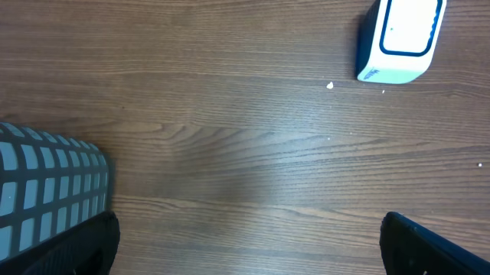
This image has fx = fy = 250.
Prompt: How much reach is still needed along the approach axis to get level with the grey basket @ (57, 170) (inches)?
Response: 5.7 in along the approach axis.

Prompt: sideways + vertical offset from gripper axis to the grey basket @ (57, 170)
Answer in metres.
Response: Go 0.197 m to the left and 0.071 m down.

